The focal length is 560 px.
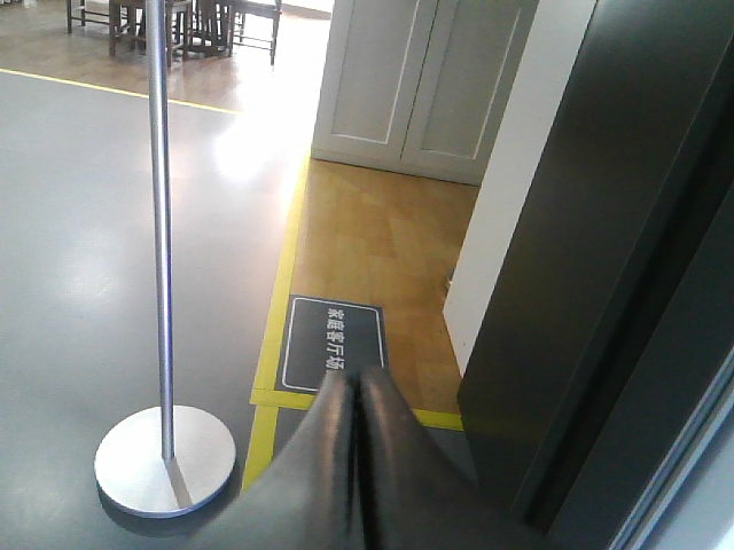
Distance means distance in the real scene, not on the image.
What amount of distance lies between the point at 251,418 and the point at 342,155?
2.056m

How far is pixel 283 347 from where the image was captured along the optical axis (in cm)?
165.6

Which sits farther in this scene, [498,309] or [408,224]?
[408,224]

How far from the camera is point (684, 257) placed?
32.9 centimetres

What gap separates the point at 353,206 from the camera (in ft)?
8.730

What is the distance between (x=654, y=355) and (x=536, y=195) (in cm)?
91.6

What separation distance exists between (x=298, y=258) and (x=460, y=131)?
1.440m

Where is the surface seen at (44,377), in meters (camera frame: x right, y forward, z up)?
(-0.765, 1.414, -0.321)

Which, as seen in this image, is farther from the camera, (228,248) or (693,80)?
(228,248)

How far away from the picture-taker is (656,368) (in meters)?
0.335

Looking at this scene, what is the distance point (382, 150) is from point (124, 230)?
61.19 inches

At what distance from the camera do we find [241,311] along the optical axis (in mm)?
1791

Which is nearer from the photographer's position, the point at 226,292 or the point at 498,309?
the point at 498,309

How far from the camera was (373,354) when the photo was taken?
1691 mm

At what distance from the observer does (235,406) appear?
4.674 feet

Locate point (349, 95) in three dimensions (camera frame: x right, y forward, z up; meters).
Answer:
(-0.024, 3.046, 0.818)

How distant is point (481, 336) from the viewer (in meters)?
1.427

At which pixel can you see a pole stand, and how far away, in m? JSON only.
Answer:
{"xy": [164, 453], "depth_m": 1.201}
